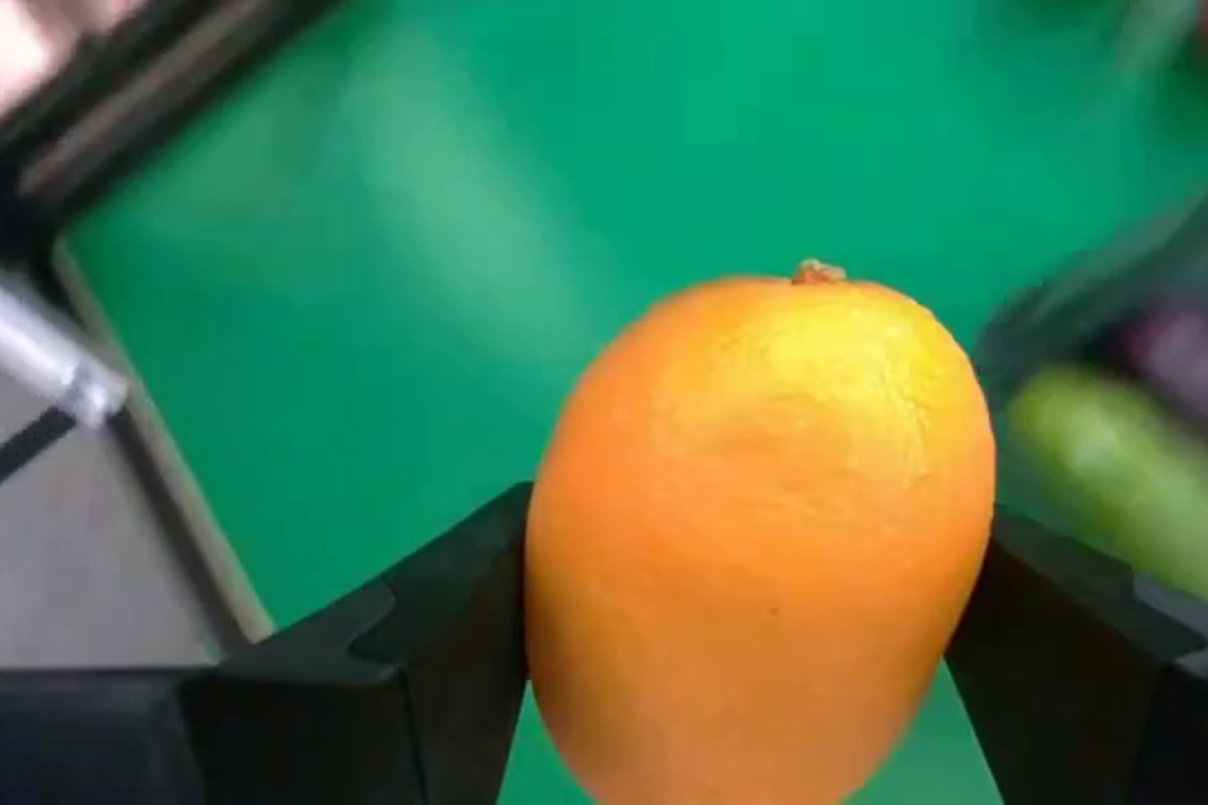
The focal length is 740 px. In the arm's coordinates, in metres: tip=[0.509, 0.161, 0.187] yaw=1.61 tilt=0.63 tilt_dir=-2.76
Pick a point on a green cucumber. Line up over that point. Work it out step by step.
Green cucumber: at (1133, 504)
Spot straight below the gripper: (754, 525)
Gap right in the picture ~ 0.100 m
Gap up in the picture ~ 0.014 m
Picture right, in the arm's axes = (cos(yaw), sin(yaw)) = (cos(1.61), sin(1.61)) = (-0.039, 0.999)
Picture up, in the arm's axes = (-sin(yaw), cos(yaw)) = (-0.999, -0.039)
Move = gap right * picture right + gap up * picture up = 0.100 * (-0.039, 0.999) + 0.014 * (-0.999, -0.039) = (-0.018, 0.099) m
Goal = tip + move = (0.509, 0.161) + (-0.018, 0.099) = (0.491, 0.260) m
Length of the move = sqrt((-0.018)**2 + 0.099**2) = 0.101 m
Lined up before the move (within 0.02 m)? 0.101 >= 0.02, so no
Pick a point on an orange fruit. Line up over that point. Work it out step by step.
Orange fruit: at (763, 537)
Spot straight below the gripper: (754, 525)
Gap right in the picture ~ 0.006 m
Gap up in the picture ~ -0.003 m
Picture right, in the arm's axes = (cos(yaw), sin(yaw)) = (cos(1.61), sin(1.61)) = (-0.039, 0.999)
Picture up, in the arm's axes = (-sin(yaw), cos(yaw)) = (-0.999, -0.039)
Move = gap right * picture right + gap up * picture up = 0.006 * (-0.039, 0.999) + (-0.003) * (-0.999, -0.039) = (0.003, 0.006) m
Goal = tip + move = (0.509, 0.161) + (0.003, 0.006) = (0.512, 0.167) m
Length of the move = sqrt(0.003**2 + 0.006**2) = 0.007 m
Lined up before the move (within 0.02 m)? 0.007 < 0.02, so yes
